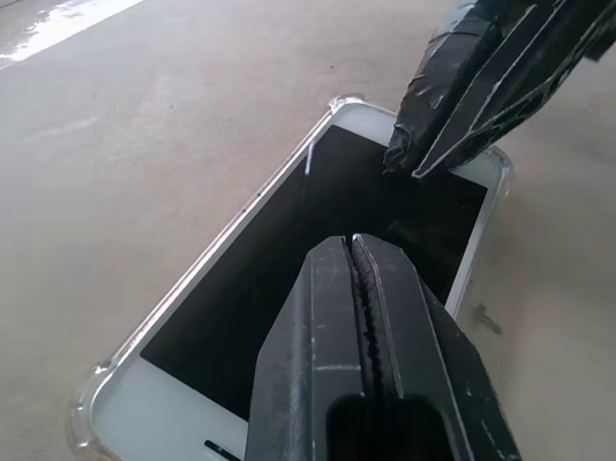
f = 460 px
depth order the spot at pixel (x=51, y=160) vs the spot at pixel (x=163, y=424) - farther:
The spot at pixel (x=51, y=160).
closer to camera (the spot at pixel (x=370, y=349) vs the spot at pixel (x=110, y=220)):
The spot at pixel (x=370, y=349).
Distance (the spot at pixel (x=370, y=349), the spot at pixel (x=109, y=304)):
77 millimetres.
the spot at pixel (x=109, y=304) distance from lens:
112 millimetres.
